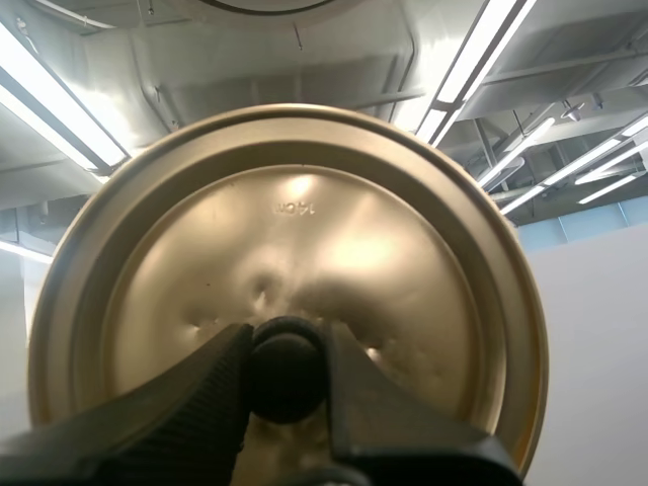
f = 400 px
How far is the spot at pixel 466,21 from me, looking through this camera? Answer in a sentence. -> The scene depth at the spot at pixel 466,21 is 1.92 meters.
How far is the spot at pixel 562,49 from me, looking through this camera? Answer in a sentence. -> The scene depth at the spot at pixel 562,49 is 2.18 meters.
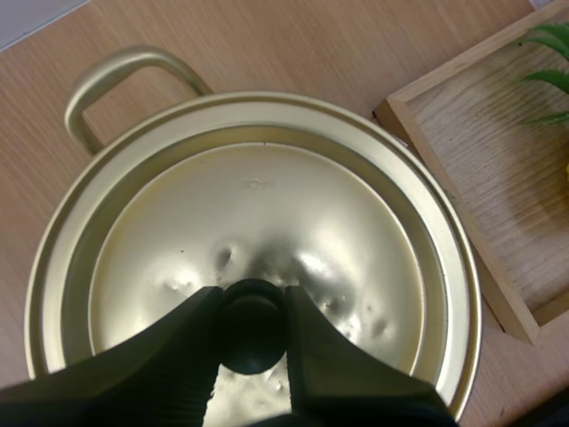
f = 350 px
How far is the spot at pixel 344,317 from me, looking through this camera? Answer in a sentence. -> The scene depth at the spot at pixel 344,317 is 0.14 meters.
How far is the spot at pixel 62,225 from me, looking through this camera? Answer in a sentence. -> The scene depth at the spot at pixel 62,225 is 0.13 meters.
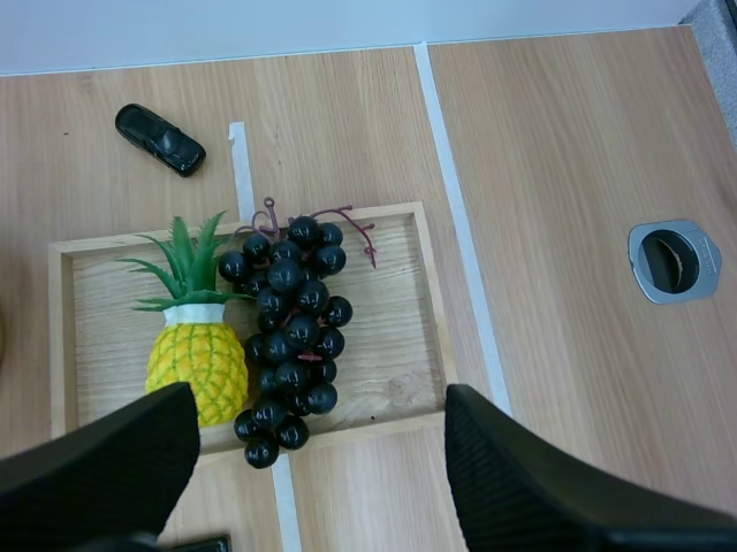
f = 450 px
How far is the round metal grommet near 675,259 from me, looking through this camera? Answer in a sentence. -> The scene depth at the round metal grommet near 675,259 is 0.37 meters.
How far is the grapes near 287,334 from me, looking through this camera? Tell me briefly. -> The scene depth at the grapes near 287,334 is 0.27 meters.
